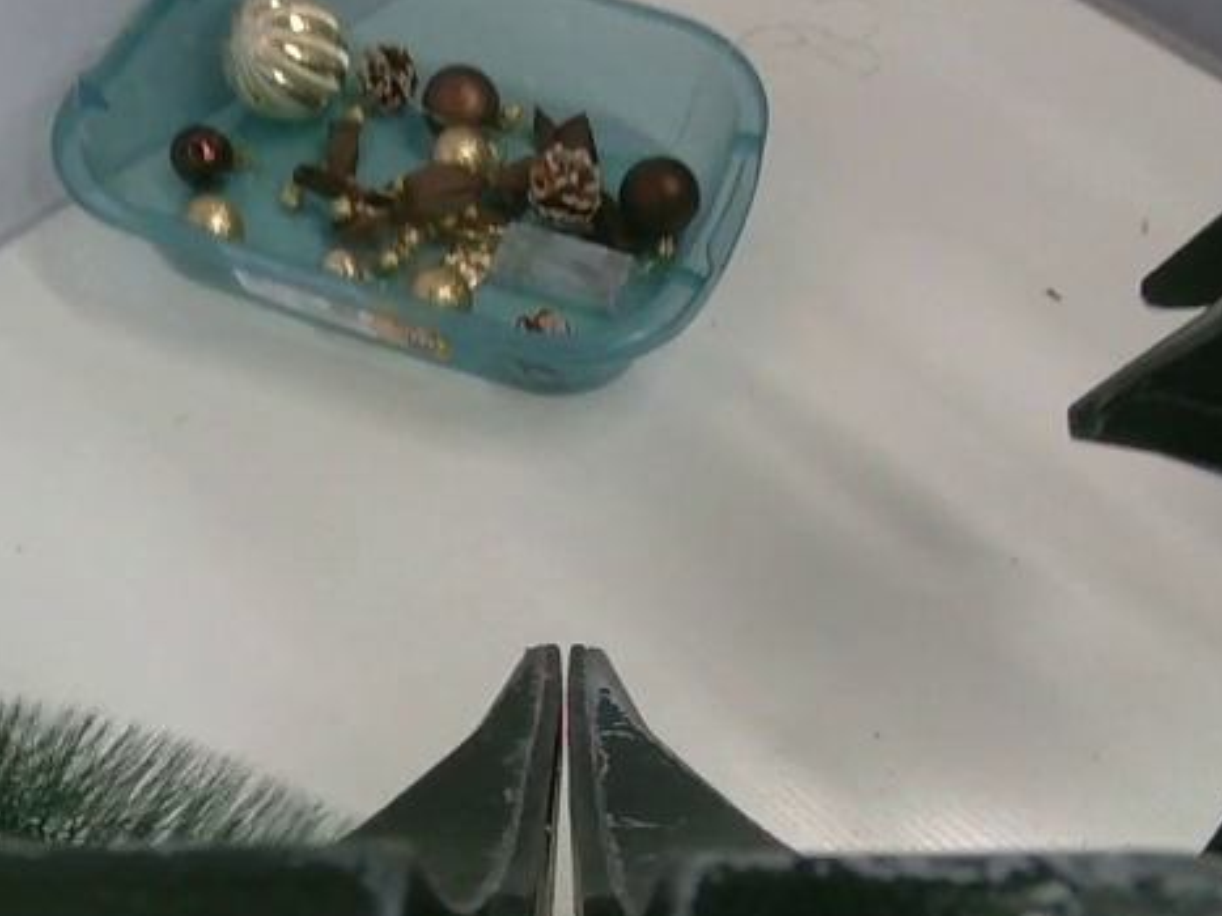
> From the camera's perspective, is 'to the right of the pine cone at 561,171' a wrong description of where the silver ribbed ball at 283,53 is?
yes
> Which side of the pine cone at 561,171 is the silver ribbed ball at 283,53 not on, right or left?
right
